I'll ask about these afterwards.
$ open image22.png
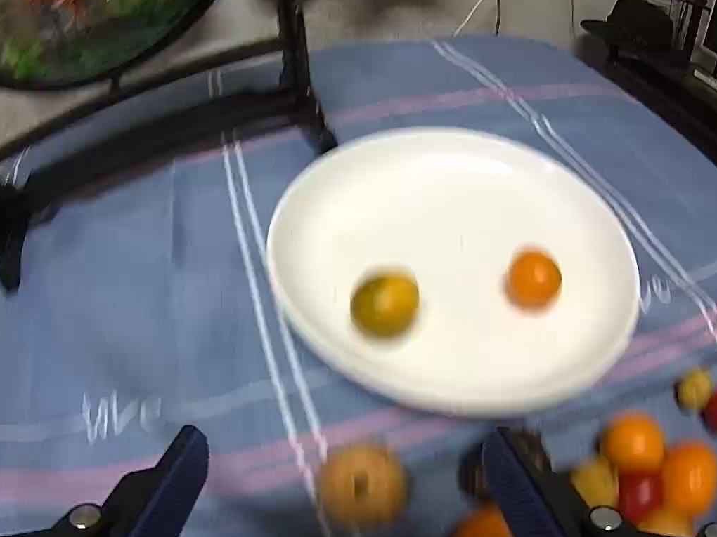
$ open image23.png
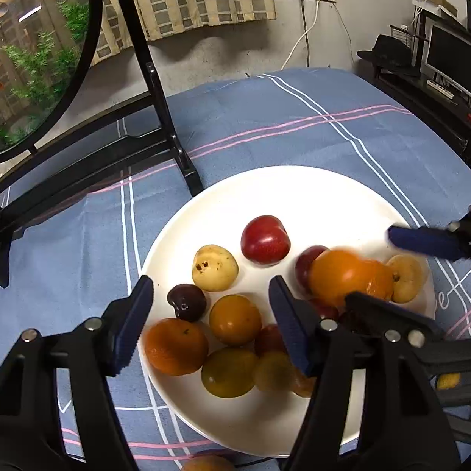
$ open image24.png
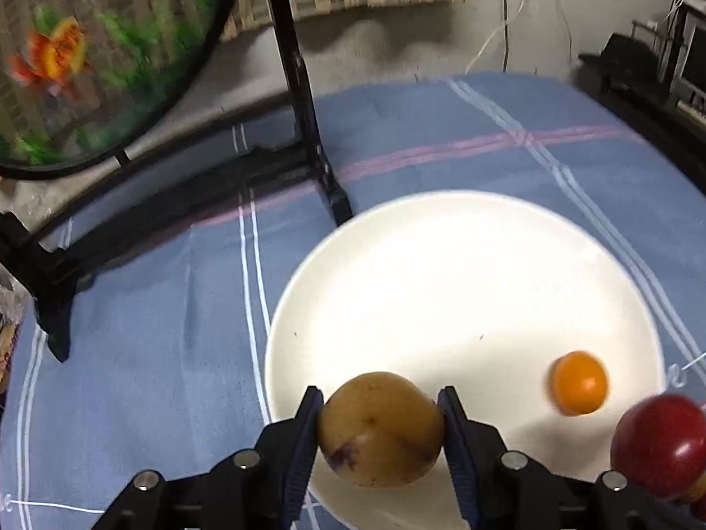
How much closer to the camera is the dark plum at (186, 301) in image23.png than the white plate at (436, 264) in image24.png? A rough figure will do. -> 8 centimetres.
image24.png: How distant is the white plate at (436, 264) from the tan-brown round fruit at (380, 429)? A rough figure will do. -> ~18 centimetres.
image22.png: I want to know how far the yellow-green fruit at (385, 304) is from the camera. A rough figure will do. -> ~24 centimetres.
